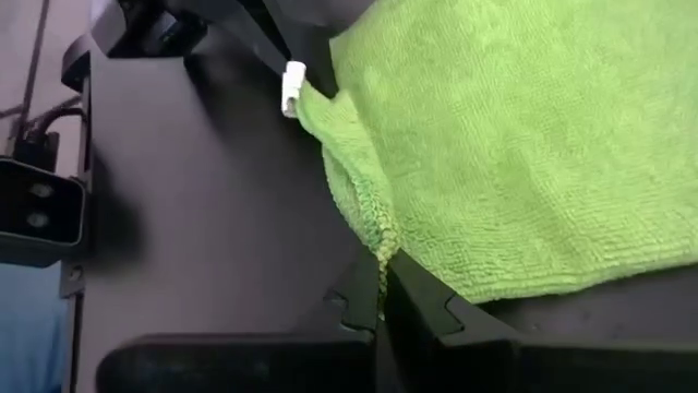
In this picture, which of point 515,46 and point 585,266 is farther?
point 515,46

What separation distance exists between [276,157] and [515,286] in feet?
0.40

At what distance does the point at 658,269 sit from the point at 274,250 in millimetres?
142

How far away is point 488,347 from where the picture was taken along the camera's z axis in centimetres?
4.2

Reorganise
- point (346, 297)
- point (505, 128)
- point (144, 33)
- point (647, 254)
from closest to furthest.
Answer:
1. point (346, 297)
2. point (647, 254)
3. point (505, 128)
4. point (144, 33)

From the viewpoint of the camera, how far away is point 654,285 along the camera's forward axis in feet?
0.36

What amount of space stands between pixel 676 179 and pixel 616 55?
5.3 cm

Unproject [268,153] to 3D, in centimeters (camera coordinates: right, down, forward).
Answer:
(-4.2, -2.3, 18.3)

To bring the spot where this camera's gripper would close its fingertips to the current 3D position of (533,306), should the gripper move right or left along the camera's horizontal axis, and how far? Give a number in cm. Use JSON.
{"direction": "right", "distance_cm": 5.1}

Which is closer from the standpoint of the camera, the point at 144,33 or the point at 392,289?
the point at 392,289

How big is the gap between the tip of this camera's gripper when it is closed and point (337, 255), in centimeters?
4.6

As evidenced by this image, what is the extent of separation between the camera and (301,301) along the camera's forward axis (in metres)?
0.15

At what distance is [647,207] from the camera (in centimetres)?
11.3

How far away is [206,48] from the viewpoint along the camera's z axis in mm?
230

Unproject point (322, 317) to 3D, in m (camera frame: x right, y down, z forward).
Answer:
(-0.005, 0.021, 0.063)

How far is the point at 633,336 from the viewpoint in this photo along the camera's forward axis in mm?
107

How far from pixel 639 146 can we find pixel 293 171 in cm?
13.8

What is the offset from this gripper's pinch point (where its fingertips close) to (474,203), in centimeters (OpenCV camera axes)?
(3.5, -1.7, 2.0)

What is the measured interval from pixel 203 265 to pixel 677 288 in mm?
186

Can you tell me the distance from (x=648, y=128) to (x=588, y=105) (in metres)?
0.02

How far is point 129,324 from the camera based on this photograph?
0.580ft

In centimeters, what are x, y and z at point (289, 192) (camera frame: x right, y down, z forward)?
(-2.9, -0.3, 17.1)

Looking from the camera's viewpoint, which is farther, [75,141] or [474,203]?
[75,141]

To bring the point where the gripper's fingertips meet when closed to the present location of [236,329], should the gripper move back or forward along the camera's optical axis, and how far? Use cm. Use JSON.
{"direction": "forward", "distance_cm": 4.7}

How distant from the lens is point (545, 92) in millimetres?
137

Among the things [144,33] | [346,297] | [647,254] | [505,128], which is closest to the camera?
[346,297]

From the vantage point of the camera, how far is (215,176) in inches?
7.50
